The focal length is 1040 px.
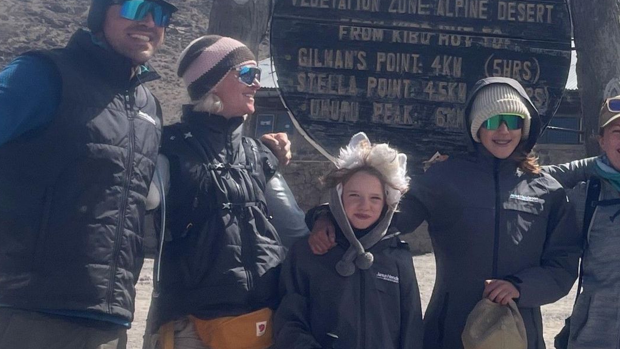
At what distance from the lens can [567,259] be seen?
10.3ft

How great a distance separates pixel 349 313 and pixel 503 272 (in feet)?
1.64

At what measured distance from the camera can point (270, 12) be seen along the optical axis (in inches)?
153

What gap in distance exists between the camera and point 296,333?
2.90 metres

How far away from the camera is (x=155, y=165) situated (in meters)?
2.94

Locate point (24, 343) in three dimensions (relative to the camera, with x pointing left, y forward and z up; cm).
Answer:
(71, 267, -43)

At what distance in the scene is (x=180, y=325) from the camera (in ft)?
9.78

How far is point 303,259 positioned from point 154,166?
493 millimetres

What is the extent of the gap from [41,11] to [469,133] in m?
51.5

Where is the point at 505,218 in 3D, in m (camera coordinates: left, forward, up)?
(-0.59, 3.12, -0.13)

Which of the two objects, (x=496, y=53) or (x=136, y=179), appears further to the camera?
(x=496, y=53)

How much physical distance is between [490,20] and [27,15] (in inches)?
1984

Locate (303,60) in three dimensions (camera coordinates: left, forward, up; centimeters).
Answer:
(2, 388, 42)

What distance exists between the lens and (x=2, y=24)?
51202 mm

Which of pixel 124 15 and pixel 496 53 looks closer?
pixel 124 15

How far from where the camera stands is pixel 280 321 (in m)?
2.94

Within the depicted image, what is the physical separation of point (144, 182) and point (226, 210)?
26 centimetres

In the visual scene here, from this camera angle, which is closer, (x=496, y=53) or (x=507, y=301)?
(x=507, y=301)

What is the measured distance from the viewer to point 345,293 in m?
2.99

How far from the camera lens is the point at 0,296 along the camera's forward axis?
8.78 ft

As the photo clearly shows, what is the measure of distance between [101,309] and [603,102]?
2.08 m
